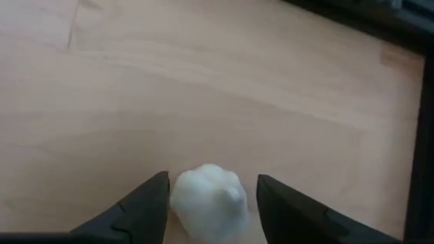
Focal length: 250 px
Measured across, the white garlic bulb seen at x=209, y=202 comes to 3.7 centimetres.
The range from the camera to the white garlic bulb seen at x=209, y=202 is 12.0 centimetres.
